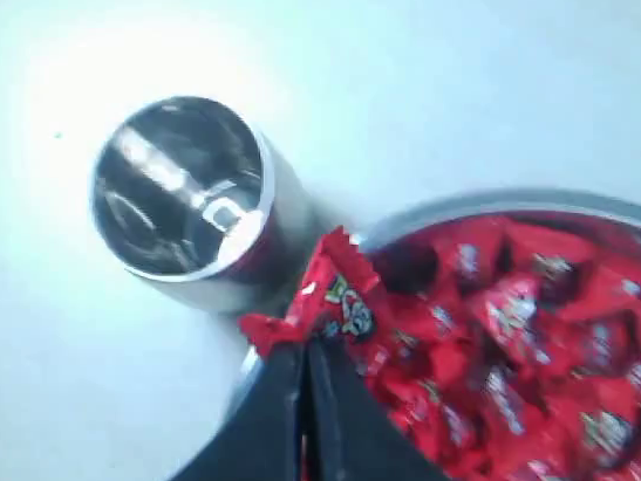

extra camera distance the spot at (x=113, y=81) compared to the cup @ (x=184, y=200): 5 cm
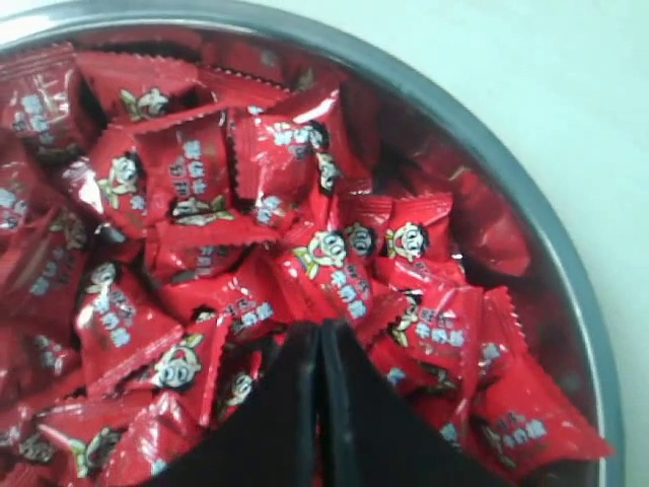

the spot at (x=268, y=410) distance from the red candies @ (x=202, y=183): 7 cm
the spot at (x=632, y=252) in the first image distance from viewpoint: 21 cm
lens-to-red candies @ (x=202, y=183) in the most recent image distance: 13 cm
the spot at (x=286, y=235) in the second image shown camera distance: 14 cm
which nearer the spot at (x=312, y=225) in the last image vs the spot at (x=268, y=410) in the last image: the spot at (x=268, y=410) in the last image
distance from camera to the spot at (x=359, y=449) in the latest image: 7 cm
